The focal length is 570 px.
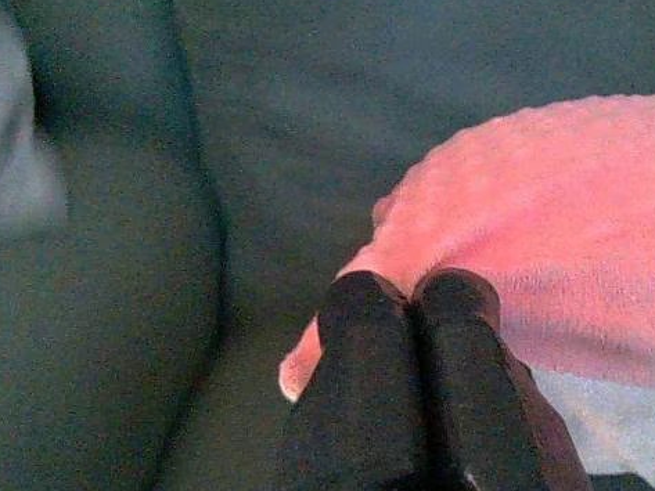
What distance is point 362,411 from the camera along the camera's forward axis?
2.41 inches

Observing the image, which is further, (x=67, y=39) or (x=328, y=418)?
(x=67, y=39)

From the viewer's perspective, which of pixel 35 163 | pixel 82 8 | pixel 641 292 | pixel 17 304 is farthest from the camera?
pixel 82 8

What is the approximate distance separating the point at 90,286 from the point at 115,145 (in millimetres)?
153

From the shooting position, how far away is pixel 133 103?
1.685 ft

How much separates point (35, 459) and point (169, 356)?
0.414 ft

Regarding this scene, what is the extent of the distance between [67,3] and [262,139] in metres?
0.211

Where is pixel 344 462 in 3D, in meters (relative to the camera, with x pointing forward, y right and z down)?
(0.057, 0.002, 0.022)

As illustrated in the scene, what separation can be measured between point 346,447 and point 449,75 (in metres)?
0.379

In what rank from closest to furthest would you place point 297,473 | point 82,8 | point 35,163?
point 297,473 → point 35,163 → point 82,8

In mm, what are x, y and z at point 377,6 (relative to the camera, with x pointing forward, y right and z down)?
(393, 35, -165)

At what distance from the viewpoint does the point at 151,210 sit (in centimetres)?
44.0

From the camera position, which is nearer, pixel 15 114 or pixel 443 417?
pixel 443 417

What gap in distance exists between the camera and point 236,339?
18.92 inches

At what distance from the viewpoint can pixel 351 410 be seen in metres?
0.062

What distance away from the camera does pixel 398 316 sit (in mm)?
81

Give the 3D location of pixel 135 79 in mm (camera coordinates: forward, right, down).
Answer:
(506, -166, -143)

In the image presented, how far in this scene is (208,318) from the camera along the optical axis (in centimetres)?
46.7

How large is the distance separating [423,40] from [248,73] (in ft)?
0.443

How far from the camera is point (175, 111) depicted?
0.513 metres

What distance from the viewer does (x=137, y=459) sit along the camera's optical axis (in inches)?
13.71

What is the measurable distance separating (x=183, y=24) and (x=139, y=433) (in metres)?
0.314

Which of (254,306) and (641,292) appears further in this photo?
(254,306)
